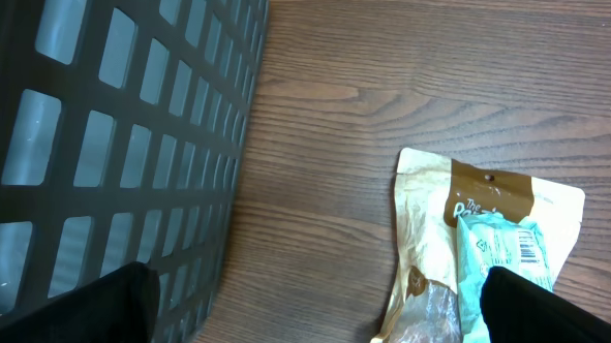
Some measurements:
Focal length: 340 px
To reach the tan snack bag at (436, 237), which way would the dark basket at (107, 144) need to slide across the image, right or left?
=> right
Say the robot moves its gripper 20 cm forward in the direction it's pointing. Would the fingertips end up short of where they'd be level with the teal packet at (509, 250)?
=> no
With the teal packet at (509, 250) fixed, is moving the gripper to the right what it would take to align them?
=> yes
